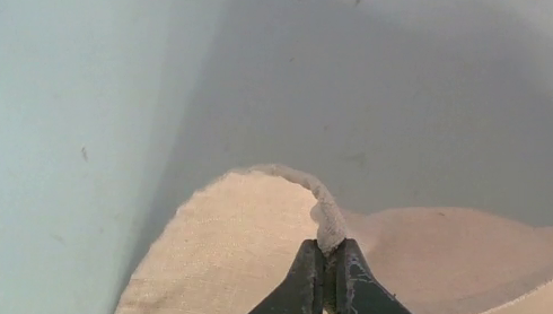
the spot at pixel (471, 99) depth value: 32 centimeters
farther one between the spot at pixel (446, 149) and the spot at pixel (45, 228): The spot at pixel (446, 149)
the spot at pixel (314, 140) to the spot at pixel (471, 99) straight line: 12 centimeters
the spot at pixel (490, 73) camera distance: 32 centimeters
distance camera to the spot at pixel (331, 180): 28 centimeters
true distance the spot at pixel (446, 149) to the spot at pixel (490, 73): 6 centimeters
